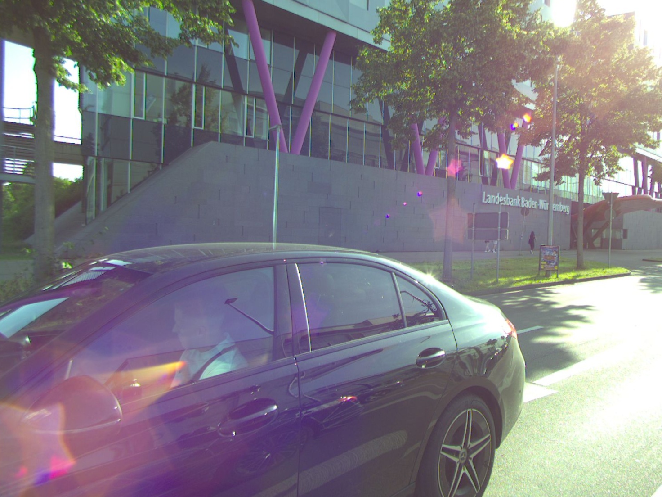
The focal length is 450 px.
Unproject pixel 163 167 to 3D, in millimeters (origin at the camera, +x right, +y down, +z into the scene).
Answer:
(-7746, -3633, 20995)

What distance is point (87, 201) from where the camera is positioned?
20547 mm

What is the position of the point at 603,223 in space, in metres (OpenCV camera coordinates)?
(32.52, -2.91, 51.78)

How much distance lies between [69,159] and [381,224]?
2557 cm

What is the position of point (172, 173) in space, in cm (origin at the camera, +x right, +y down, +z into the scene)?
(-668, -305, 1905)

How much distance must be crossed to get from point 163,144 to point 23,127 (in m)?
8.98

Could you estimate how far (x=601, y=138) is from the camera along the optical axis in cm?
2148

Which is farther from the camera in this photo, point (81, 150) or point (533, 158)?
point (533, 158)

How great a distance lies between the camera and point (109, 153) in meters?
19.8

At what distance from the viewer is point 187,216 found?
768 inches

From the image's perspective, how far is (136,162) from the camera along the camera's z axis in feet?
71.6

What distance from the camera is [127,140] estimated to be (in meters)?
20.1

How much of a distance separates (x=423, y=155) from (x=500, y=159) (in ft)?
23.4

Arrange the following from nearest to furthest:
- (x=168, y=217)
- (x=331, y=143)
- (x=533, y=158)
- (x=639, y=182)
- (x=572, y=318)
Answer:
1. (x=572, y=318)
2. (x=168, y=217)
3. (x=331, y=143)
4. (x=533, y=158)
5. (x=639, y=182)

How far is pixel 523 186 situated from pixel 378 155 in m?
17.4

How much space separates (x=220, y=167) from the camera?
20329mm

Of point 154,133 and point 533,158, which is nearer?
point 154,133

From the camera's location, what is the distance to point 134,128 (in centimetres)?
2033

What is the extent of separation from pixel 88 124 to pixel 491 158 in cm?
2889

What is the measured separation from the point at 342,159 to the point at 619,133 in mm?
14696

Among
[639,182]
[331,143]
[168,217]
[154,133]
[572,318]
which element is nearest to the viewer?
[572,318]

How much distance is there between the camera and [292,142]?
23.0 meters

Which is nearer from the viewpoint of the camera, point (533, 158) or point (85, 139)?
point (85, 139)
